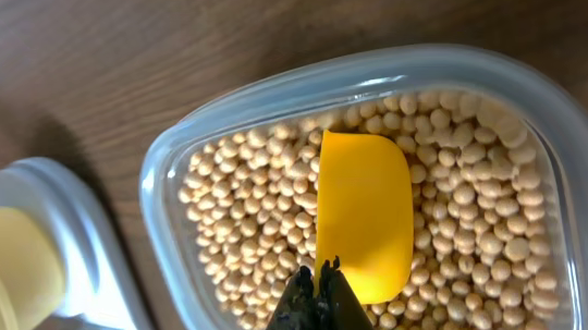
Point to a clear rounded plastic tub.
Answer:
(162, 170)

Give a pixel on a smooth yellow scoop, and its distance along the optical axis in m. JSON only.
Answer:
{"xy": [364, 219], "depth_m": 0.108}

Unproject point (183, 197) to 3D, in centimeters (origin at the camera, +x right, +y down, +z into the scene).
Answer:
(-4.9, 1.5, 15.9)

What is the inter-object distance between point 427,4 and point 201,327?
17.2cm

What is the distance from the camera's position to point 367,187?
0.110 m

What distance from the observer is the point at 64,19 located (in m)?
0.266

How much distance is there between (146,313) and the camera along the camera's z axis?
0.323 metres

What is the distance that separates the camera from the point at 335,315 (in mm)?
69

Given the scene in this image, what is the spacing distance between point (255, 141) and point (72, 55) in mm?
219

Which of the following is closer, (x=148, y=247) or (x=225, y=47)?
(x=225, y=47)

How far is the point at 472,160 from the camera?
0.337 feet

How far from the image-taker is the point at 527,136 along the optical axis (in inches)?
3.43

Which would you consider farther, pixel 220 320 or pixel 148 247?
pixel 148 247

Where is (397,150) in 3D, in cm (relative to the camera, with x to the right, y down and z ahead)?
(3.4, -0.5, 11.5)

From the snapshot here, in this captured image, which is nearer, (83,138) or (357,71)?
(357,71)

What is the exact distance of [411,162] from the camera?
116 mm

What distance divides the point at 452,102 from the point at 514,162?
0.024 meters

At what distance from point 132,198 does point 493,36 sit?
10.52 inches

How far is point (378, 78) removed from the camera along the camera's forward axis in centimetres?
9.5
